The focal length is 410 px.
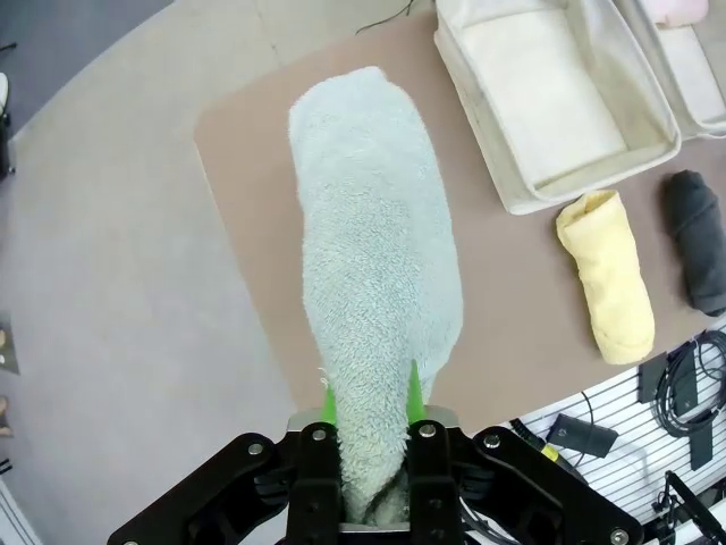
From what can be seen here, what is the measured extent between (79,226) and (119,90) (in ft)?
2.16

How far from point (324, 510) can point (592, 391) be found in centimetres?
75.9

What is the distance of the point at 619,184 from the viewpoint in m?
0.49

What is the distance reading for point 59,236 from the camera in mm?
1641

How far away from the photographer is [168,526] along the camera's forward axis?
0.07 metres

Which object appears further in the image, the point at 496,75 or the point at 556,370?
the point at 556,370

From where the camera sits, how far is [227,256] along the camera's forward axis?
1513 mm

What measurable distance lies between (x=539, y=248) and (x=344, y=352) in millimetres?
465

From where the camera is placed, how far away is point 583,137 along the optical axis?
482mm

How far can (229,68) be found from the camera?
1425 mm

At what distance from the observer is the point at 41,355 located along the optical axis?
1769 mm

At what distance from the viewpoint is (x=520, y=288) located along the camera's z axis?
0.53 m

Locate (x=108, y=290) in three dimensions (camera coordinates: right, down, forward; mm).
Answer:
(-1149, 58, 1624)

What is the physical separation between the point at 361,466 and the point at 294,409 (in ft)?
5.06

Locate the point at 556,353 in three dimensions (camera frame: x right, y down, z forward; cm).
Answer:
(27.6, 10.8, 53.3)

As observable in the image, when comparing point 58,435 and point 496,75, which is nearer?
point 496,75

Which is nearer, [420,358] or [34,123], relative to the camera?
[420,358]

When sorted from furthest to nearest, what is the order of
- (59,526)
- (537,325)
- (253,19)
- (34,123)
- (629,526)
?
(59,526)
(34,123)
(253,19)
(537,325)
(629,526)

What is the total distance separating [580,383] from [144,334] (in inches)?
65.87

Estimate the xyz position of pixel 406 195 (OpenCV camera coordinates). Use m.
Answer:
(0.019, -0.035, 0.172)

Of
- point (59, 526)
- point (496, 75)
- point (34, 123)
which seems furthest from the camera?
point (59, 526)

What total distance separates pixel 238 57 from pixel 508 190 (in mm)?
1380

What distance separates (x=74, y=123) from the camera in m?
1.56
